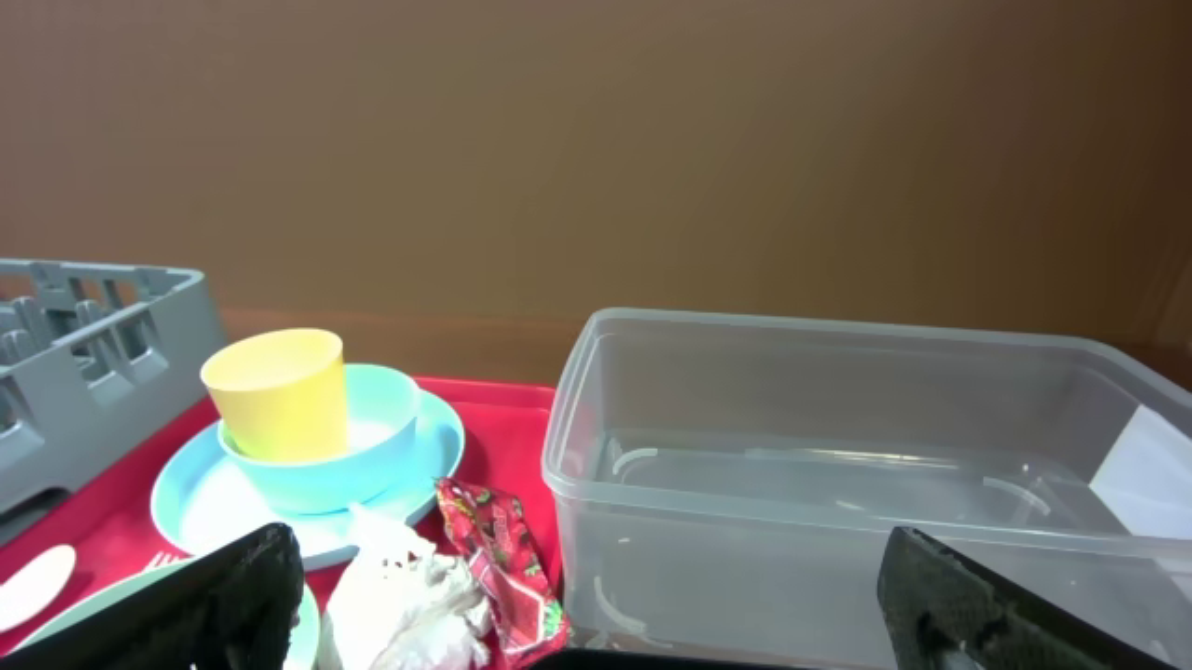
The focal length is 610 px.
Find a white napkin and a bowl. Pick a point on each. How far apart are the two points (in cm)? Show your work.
White napkin: at (406, 616), depth ≈ 26.8 cm
Bowl: at (311, 486), depth ≈ 32.8 cm
Offset across the image ≈ 8.2 cm
Depth offset = 32.8 - 26.8 = 6.0 cm
Total distance = √(offset across the image² + depth offset²) = √(8.2² + 6.0²) = 10.2 cm
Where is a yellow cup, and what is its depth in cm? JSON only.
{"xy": [274, 380], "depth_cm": 33.4}
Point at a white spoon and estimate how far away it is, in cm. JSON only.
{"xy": [30, 589], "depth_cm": 30.5}
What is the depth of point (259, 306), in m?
0.66
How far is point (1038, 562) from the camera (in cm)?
20.2
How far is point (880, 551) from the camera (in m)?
0.21
